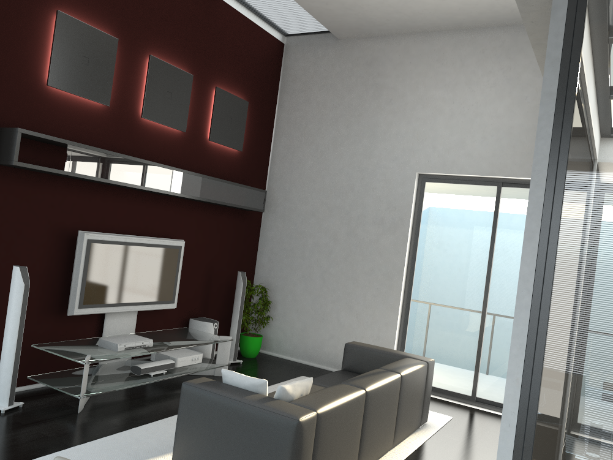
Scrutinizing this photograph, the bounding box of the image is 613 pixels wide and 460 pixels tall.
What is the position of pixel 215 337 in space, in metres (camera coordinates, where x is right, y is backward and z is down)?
(-1.05, -6.27, 1.24)

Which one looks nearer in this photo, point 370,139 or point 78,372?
point 78,372

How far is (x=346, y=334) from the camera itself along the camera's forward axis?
715cm

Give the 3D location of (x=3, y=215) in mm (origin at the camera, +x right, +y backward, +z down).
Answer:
(-2585, -4622, -120)

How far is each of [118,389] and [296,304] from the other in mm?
3124

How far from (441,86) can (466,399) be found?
150 inches

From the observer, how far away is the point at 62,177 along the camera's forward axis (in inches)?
200

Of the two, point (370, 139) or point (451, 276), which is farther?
point (370, 139)

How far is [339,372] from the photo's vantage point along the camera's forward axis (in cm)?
554

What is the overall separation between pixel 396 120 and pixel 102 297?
4.16 metres

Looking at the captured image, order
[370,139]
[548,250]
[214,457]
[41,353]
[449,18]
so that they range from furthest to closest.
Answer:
[370,139] → [449,18] → [41,353] → [214,457] → [548,250]

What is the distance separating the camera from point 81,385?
483cm

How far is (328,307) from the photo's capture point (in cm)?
731

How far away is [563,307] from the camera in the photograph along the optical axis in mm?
1821

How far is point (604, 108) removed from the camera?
1.81 metres

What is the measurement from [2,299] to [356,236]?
4170 millimetres

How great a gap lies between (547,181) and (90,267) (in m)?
4.45

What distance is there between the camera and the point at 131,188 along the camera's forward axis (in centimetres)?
559

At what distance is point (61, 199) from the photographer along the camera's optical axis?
5.09 m

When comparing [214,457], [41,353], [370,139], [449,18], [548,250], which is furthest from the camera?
[370,139]

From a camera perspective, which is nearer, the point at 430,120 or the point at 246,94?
the point at 430,120

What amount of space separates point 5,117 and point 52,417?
2.51 metres

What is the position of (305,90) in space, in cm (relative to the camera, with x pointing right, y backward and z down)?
(-1, -776, -199)
